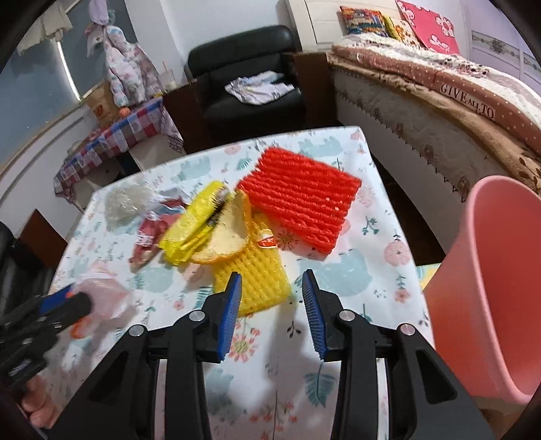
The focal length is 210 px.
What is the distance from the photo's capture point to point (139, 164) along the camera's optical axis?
1.21 meters

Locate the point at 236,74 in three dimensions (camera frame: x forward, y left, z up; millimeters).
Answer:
(1167, 246, 1030)

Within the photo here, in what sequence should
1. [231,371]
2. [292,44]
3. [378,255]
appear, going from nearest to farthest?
[231,371]
[378,255]
[292,44]

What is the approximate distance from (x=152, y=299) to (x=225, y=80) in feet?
4.87

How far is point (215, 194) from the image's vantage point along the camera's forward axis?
19.8cm

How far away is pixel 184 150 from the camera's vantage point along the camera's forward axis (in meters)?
1.13

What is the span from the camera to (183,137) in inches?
41.81

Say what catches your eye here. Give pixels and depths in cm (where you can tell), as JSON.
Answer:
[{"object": "fruit peel", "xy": [226, 239], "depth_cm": 16.5}, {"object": "pink wrapper", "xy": [148, 234], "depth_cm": 18.1}, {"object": "pink bin", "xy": [493, 277]}, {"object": "yellow foam net", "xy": [252, 274]}, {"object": "yellow bag", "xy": [196, 220], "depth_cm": 18.4}, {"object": "red foam net", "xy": [301, 200]}]

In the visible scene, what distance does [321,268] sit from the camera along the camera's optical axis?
149 mm

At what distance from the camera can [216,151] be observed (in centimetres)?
28.5

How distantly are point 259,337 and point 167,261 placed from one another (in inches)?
4.70

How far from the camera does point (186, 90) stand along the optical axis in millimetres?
866

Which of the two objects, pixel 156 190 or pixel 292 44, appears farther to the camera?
pixel 292 44

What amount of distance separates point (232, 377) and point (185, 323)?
74mm

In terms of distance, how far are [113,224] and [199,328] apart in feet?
0.95

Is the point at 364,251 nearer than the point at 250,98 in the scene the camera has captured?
Yes

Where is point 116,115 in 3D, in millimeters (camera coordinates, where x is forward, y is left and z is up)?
(1066, 1154, 798)

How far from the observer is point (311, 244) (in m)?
0.15
